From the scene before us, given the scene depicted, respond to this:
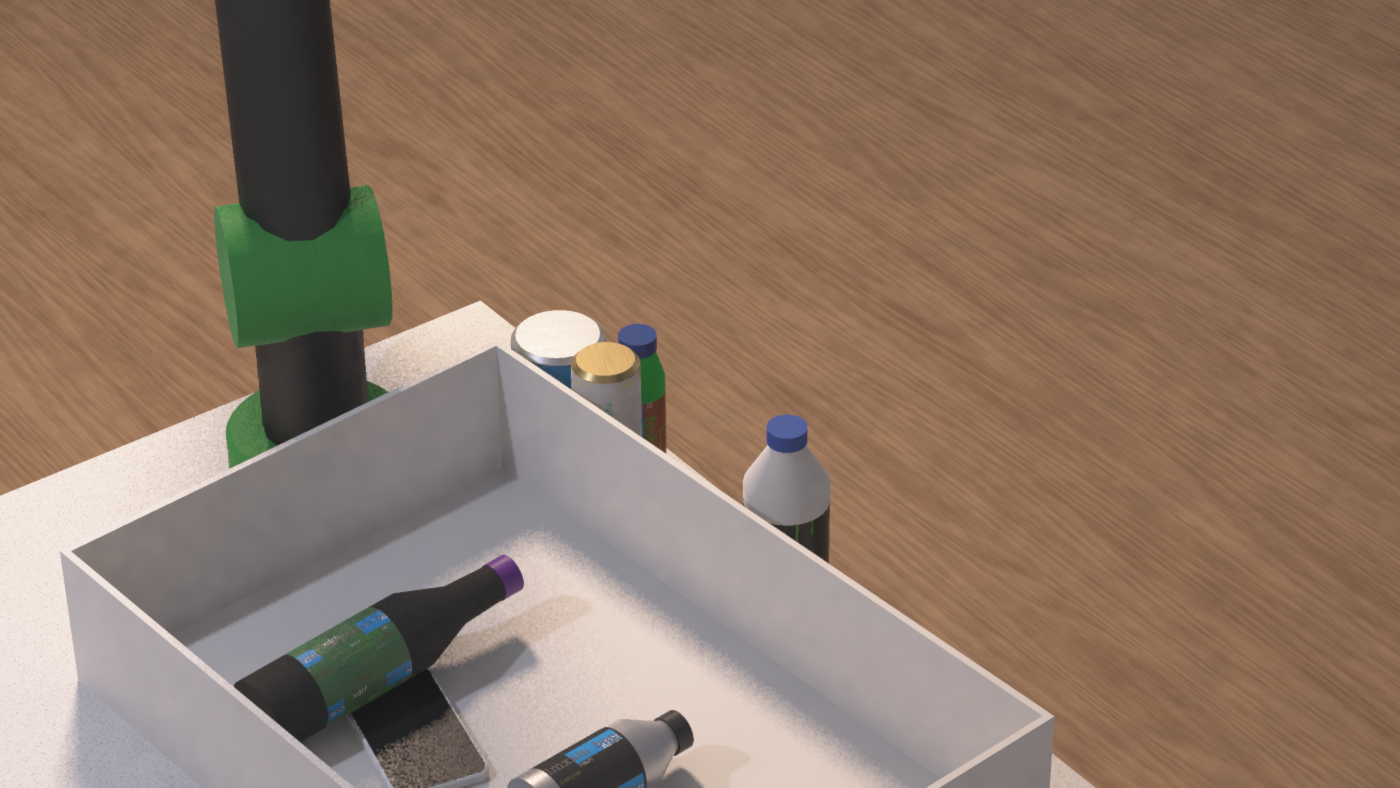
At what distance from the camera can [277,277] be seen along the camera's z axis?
8.747 feet

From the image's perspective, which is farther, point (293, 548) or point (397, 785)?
point (293, 548)

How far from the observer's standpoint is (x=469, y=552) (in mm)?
2723

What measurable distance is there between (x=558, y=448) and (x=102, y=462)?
0.379 meters

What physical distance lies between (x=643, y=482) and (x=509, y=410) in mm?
163

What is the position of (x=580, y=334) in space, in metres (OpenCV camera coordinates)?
(-0.093, -0.047, 2.775)

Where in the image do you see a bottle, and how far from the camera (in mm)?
(373, 650), 2535 mm

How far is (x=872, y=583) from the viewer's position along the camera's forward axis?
4124 mm

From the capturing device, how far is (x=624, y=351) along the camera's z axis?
2.713m

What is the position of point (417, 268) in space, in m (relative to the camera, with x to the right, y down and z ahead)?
(-0.373, -0.165, 4.677)

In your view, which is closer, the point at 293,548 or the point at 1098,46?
the point at 293,548

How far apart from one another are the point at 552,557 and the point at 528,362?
0.151 m

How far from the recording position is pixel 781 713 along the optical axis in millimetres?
2566

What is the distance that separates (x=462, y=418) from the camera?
275.6 cm

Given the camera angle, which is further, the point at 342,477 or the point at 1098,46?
the point at 1098,46

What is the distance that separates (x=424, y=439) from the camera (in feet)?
8.981

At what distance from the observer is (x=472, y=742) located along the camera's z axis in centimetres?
253.0

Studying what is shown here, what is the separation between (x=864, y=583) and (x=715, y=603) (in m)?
1.490
